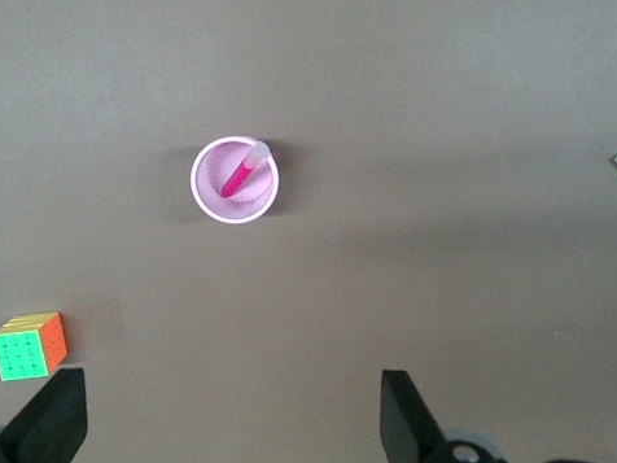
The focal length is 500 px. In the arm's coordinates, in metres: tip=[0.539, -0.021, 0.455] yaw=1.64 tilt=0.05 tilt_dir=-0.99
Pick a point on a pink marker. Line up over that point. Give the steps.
Pink marker: at (259, 152)
Where the gripper would land: (274, 218)
Gap right in the image ≈ -0.010 m
Gap up in the image ≈ 0.082 m
Image right, in the arm's axes = (cos(yaw), sin(yaw)) = (cos(1.64), sin(1.64)) = (-0.069, 0.998)
Image up, in the arm's axes = (-sin(yaw), cos(yaw)) = (-0.998, -0.069)
Move = gap right * image right + gap up * image up = -0.010 * (-0.069, 0.998) + 0.082 * (-0.998, -0.069) = (-0.081, -0.016) m
New position = tip + move = (0.539, -0.021) + (-0.081, -0.016) = (0.458, -0.037) m
Length of the move = sqrt((-0.081)^2 + (-0.016)^2) = 0.083 m
Lined up before moving (within 0.02 m)? 0.083 >= 0.02, so no
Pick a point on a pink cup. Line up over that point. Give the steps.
Pink cup: at (208, 160)
Where the gripper would land: (274, 218)
Gap right in the image ≈ -0.072 m
Gap up in the image ≈ 0.074 m
Image right, in the arm's axes = (cos(yaw), sin(yaw)) = (cos(1.64), sin(1.64)) = (-0.069, 0.998)
Image up, in the arm's axes = (-sin(yaw), cos(yaw)) = (-0.998, -0.069)
Move = gap right * image right + gap up * image up = -0.072 * (-0.069, 0.998) + 0.074 * (-0.998, -0.069) = (-0.069, -0.077) m
New position = tip + move = (0.539, -0.021) + (-0.069, -0.077) = (0.470, -0.098) m
Length of the move = sqrt((-0.069)^2 + (-0.077)^2) = 0.103 m
Lined up before moving (within 0.02 m)? 0.103 >= 0.02, so no
